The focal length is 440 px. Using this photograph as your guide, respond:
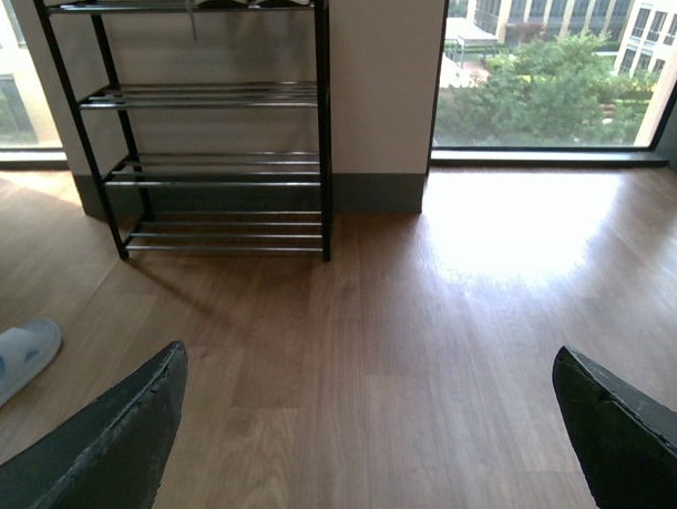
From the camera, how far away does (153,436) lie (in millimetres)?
81

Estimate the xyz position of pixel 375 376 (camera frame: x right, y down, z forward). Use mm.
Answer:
(60, 201, 727)

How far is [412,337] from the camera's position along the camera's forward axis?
799mm

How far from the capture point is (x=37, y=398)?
69.3 cm

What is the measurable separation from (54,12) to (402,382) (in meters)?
0.877

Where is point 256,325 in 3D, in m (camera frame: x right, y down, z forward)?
(-0.155, 0.134, 0.831)

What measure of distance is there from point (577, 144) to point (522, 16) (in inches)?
17.92

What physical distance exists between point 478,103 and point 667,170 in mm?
639

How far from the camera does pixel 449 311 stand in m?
0.859

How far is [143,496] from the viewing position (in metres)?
0.079

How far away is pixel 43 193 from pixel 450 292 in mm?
1218

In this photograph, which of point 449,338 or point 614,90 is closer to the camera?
point 449,338

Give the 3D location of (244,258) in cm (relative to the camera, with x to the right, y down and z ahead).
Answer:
(-21.7, 1.0, 101.5)

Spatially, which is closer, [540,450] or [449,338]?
[540,450]

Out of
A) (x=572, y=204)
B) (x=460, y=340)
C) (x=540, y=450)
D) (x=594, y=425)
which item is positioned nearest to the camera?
(x=594, y=425)

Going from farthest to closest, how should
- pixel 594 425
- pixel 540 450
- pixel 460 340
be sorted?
pixel 460 340
pixel 540 450
pixel 594 425

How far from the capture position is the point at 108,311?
2.840 feet

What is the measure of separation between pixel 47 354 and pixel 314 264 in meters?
0.535

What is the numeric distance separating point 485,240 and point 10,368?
98.8 cm

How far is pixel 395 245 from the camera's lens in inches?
41.56

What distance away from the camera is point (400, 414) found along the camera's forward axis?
0.667 metres

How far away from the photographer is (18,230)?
1133 mm
